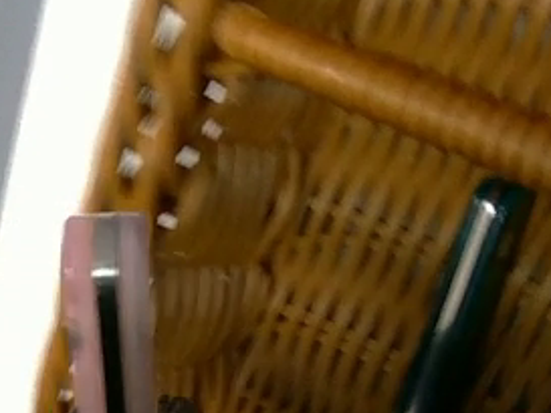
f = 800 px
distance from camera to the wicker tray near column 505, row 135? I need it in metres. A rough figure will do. Maybe 0.11 metres.
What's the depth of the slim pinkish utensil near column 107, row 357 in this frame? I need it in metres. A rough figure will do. Its depth is about 0.09 metres.
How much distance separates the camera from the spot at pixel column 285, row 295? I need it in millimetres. I'd say 191 millimetres.
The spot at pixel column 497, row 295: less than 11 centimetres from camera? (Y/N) N
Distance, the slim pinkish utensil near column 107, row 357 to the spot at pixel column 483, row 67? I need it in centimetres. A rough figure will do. It comes to 11 centimetres.
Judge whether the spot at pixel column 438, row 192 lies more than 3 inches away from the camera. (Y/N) Y
